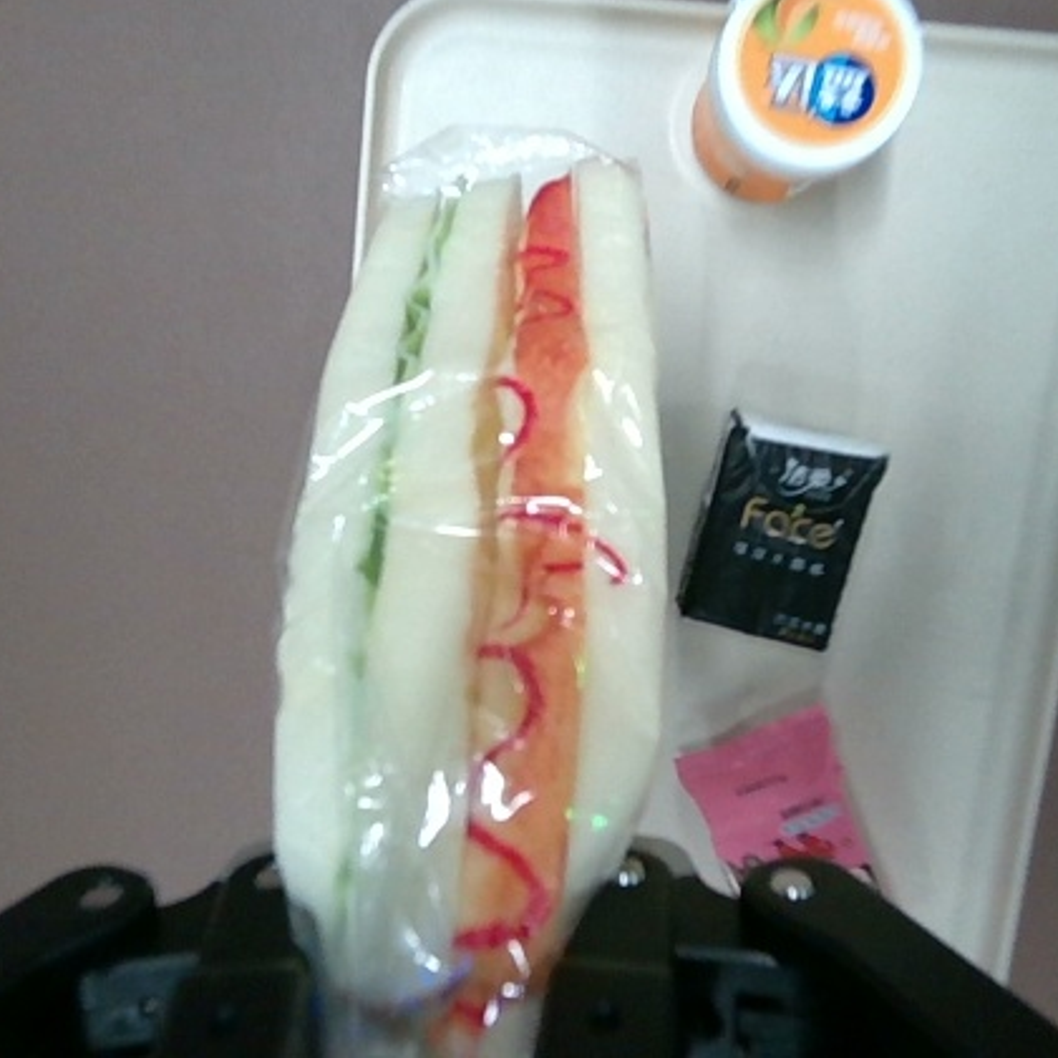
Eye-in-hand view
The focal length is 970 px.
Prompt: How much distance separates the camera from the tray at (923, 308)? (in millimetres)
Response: Roughly 338 mm from the viewpoint.

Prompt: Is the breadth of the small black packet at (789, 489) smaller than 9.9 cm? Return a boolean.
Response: True

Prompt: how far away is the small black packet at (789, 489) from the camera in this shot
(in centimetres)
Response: 31.9 cm.

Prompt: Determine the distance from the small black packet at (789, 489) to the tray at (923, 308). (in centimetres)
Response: Roughly 8.3 cm in a straight line.

